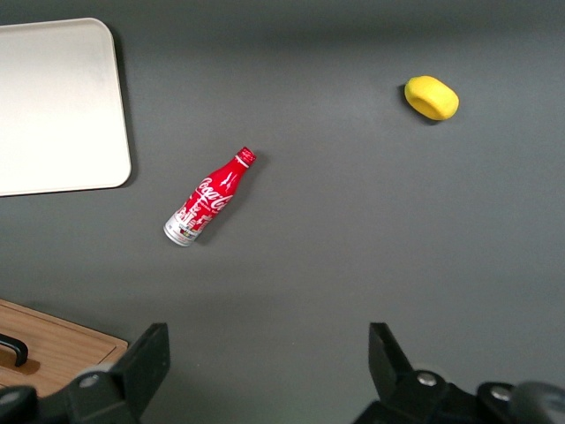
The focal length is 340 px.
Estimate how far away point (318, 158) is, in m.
0.566
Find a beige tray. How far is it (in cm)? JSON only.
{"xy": [55, 106], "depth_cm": 56.6}
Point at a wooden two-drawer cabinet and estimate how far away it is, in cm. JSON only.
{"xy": [44, 352], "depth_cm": 53.8}
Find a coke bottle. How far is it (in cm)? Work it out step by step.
Position in the image: (209, 199)
Opposite edges: (171, 240), (251, 151)
Size in pixels = √((251 − 171)² + (240 − 151)²) = 120 px
Physical size ≈ 18.8 cm
Depth = focal length × physical size ÷ size in pixels = 340 × 18.8 ÷ 120 = 53.3 cm
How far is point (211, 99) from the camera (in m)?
0.558
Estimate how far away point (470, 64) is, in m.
0.539
